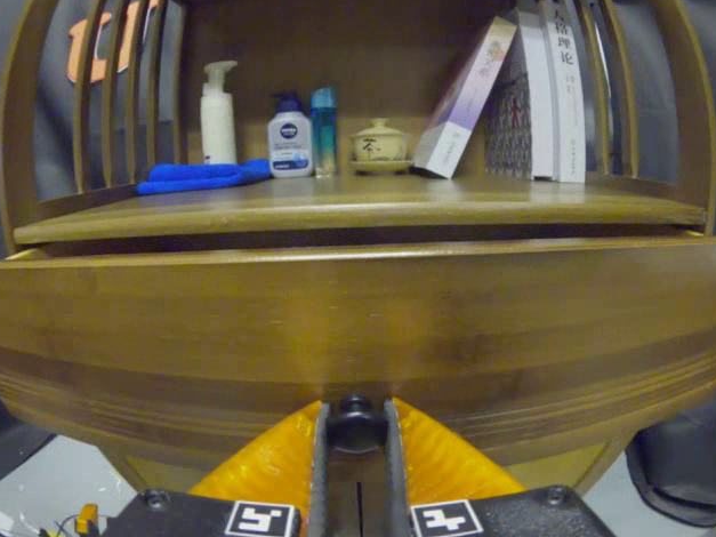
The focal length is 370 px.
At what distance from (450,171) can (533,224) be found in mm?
213

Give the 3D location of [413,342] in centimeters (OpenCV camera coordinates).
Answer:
(2.3, 3.5, 15.0)

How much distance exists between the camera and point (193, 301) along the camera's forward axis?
5.53 inches

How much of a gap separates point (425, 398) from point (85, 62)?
1.485ft

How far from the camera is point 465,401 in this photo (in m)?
0.16

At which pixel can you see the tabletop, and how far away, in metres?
(360, 206), 0.192 metres

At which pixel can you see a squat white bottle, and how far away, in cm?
[291,137], 47.8 cm

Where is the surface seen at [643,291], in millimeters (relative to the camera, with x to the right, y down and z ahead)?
(146, 15, 145)

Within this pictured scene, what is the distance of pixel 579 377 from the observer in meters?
0.16

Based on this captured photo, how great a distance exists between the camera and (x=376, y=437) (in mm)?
134

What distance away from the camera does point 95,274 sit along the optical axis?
138 millimetres

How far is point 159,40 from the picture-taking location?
36.8 cm

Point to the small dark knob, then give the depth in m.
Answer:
(356, 423), 0.134 m

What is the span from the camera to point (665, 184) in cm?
22.9

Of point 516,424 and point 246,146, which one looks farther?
point 246,146

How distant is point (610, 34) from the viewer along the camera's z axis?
230 mm

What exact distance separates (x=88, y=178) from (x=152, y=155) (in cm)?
14.3

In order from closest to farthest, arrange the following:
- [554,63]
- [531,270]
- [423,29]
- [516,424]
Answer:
[531,270] < [516,424] < [554,63] < [423,29]

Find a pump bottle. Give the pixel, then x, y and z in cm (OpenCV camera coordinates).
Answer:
(217, 114), at (-19.0, -23.6, 42.9)

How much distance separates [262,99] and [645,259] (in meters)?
0.55

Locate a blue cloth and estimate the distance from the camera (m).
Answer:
[202, 177], 0.394 m

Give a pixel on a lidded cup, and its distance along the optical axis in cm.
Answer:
[379,143], 44.7 cm

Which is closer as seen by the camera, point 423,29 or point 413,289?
point 413,289
